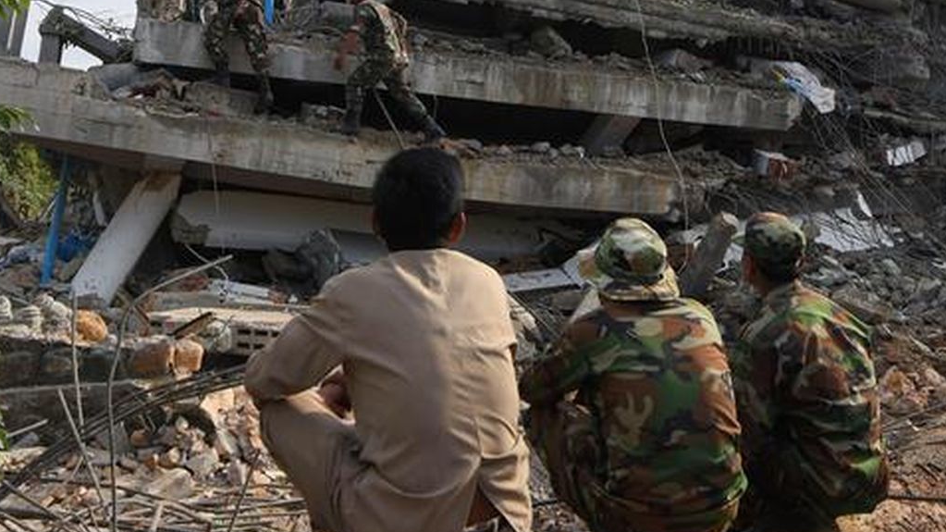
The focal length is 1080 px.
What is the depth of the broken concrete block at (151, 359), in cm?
609.8
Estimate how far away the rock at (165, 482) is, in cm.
507.4
